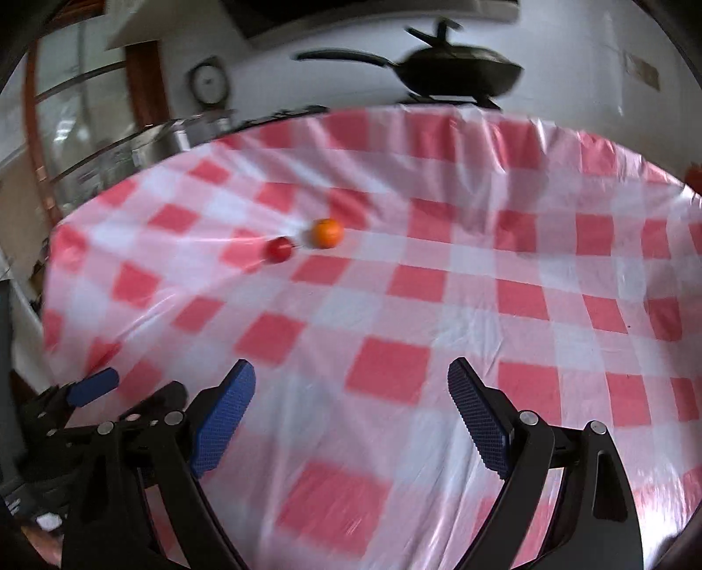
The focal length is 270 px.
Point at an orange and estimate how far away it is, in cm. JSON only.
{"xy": [327, 233], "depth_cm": 33.9}
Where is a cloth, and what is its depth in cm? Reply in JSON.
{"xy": [439, 307], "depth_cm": 24.7}
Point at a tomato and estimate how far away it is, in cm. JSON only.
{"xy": [279, 249], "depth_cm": 33.0}
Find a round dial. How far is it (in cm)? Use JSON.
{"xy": [211, 83], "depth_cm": 79.7}
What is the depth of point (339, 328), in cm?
24.3
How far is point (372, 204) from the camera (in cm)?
34.9
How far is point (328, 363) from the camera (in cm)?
21.3
